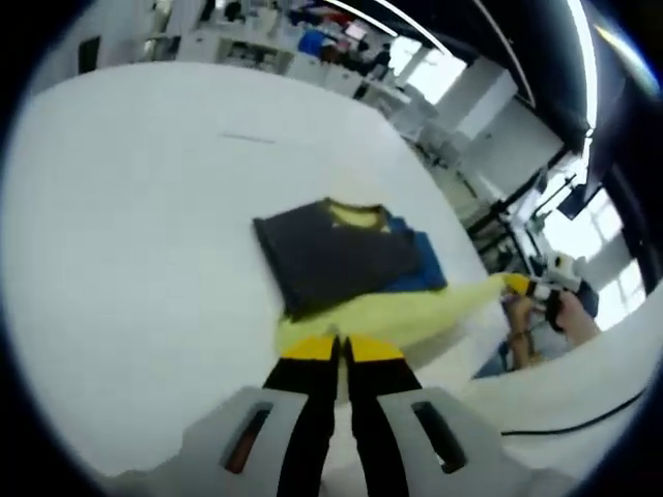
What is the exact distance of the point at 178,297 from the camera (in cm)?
18.8

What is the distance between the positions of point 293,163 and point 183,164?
21.5 centimetres

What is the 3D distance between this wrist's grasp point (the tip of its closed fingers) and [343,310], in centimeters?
16.1

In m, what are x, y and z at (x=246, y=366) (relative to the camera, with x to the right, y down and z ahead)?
(-0.097, 0.127, 0.188)

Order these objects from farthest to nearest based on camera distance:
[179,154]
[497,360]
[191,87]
1. [497,360]
2. [191,87]
3. [179,154]

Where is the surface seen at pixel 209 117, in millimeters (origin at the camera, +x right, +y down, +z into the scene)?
(-294, -286, 373)

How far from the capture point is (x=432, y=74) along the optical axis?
3.690 meters

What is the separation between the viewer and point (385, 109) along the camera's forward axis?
74.53 inches

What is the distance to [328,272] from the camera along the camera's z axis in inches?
11.70

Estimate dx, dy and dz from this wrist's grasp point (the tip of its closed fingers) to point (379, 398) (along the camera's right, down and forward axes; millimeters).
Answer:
(15, -3, -69)

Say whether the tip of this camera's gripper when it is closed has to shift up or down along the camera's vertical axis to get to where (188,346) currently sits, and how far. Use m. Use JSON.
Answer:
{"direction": "down", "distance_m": 0.054}

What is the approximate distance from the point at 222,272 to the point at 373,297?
0.211 meters

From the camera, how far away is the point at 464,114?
310.3 centimetres

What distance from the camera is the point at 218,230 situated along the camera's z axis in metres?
0.258

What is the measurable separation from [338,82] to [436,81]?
3.513 m

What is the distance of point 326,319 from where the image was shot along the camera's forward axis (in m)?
0.262

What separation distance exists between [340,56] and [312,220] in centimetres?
238.9

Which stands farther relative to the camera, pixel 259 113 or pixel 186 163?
pixel 259 113

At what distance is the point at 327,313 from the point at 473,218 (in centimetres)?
228.8

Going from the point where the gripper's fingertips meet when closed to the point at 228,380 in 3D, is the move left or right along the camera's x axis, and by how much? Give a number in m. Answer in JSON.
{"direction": "left", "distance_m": 0.110}

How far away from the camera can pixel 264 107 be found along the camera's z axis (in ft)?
1.645

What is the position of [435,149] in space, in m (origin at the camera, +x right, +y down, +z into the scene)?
(1.544, -1.524, 3.092)

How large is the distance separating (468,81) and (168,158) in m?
4.928

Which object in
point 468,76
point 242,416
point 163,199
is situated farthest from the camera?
point 468,76

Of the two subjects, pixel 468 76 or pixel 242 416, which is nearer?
pixel 242 416

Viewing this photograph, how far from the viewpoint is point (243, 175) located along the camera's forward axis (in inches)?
13.09

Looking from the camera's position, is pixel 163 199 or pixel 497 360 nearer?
pixel 163 199
